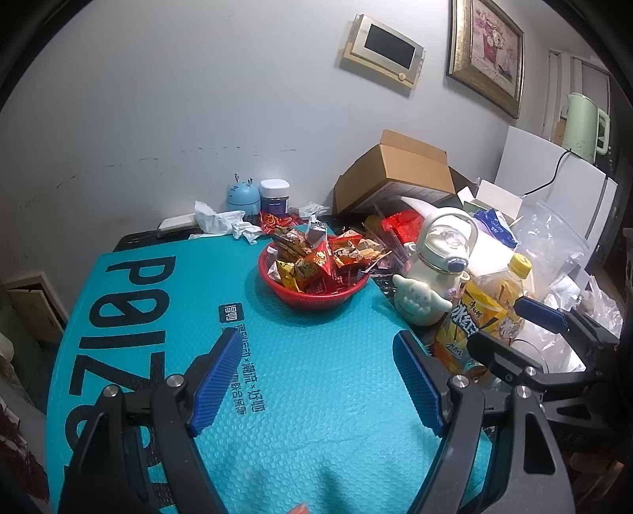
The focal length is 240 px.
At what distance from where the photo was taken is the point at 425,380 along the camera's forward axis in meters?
0.08

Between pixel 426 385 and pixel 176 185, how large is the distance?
0.64 m

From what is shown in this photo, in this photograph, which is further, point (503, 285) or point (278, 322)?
point (278, 322)

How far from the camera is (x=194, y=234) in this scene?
527mm

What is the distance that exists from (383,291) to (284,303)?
0.18 metres

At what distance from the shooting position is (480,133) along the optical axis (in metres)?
0.68

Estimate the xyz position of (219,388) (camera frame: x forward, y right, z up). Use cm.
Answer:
(8.5, -3.9, -5.0)

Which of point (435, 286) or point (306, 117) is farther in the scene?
point (306, 117)

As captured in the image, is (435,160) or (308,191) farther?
(308,191)

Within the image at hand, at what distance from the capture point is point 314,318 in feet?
1.21

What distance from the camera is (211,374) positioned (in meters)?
0.08

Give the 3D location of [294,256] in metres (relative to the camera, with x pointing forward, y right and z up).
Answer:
(0.378, -0.033, 0.017)

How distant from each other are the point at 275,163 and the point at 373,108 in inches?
12.41

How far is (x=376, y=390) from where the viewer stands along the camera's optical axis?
0.900ft

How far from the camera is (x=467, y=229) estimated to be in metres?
0.39

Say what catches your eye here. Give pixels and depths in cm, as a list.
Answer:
- cardboard box [399, 174]: 45.9 cm
- round red plastic basket [313, 282]: 35.0 cm
- teal bubble-textured mat [276, 375]: 28.3 cm

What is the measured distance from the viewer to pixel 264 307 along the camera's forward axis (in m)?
0.38

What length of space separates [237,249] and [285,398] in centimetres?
32.8
